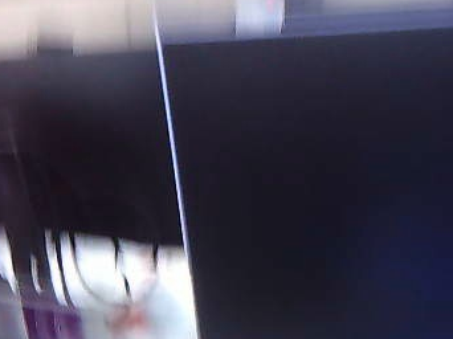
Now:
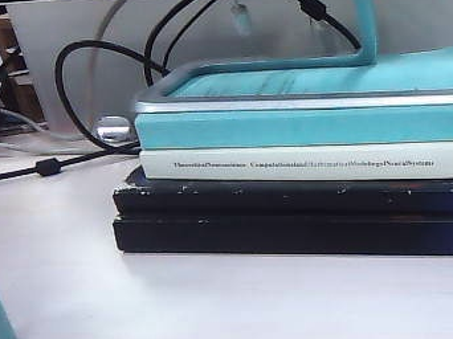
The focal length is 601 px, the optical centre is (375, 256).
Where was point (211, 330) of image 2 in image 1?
out of view
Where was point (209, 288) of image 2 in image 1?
out of view
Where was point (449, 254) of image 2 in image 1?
out of view
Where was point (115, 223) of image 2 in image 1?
out of view
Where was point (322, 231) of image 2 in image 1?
out of view
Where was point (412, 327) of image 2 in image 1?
out of view
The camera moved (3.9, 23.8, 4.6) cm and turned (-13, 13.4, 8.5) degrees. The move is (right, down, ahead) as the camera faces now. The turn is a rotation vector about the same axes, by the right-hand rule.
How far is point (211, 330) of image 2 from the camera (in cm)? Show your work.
Match in image 1: out of view, so can't triangulate
Depth by eye ≈ 38.7 cm
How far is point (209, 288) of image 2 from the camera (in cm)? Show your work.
Match in image 1: out of view, so can't triangulate
Depth by eye ≈ 43.2 cm
